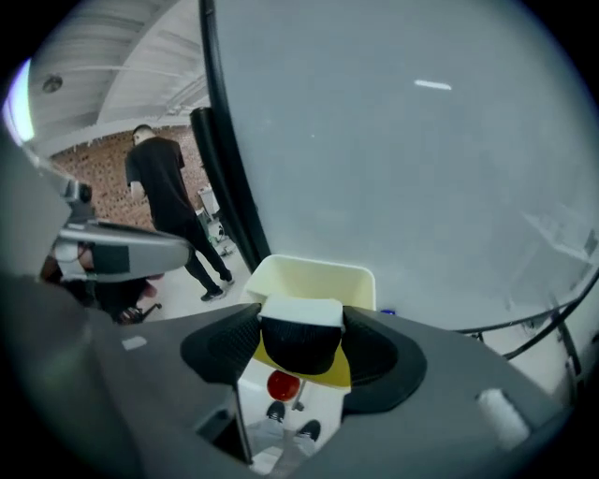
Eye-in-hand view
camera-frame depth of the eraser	8 centimetres
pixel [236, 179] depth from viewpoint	12 centimetres
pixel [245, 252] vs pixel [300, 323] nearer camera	pixel [300, 323]
